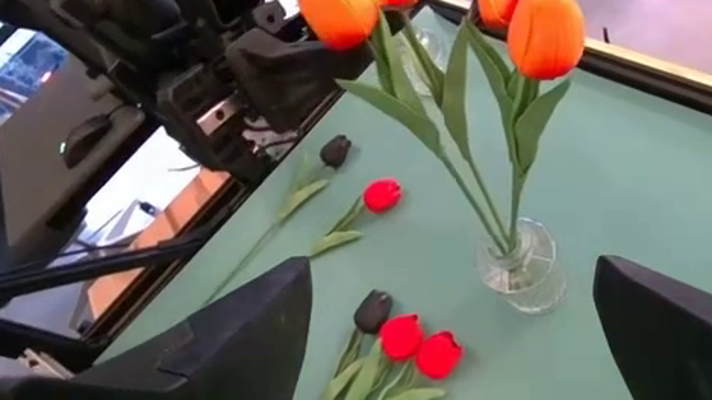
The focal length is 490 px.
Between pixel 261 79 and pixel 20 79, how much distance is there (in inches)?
124.55

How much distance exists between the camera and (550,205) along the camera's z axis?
48.8 centimetres

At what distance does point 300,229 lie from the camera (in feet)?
2.22

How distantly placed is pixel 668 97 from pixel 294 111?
39.6 cm

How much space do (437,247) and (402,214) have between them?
0.234ft

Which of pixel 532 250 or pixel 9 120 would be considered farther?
pixel 9 120

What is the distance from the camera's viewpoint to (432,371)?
0.45m

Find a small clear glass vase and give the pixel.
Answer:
(518, 261)

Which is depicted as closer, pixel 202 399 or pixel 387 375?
pixel 202 399

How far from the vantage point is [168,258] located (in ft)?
2.46

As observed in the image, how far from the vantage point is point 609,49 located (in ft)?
1.75

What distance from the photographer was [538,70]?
21.2cm

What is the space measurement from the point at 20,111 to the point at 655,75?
1.54 metres

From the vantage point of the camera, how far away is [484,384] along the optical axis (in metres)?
0.44

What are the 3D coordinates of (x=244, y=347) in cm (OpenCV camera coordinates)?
(-1.6, 2.1, 7.4)

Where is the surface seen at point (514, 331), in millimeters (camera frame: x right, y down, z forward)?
(148, 122, 446)

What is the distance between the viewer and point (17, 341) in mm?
694

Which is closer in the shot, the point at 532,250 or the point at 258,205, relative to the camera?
the point at 532,250
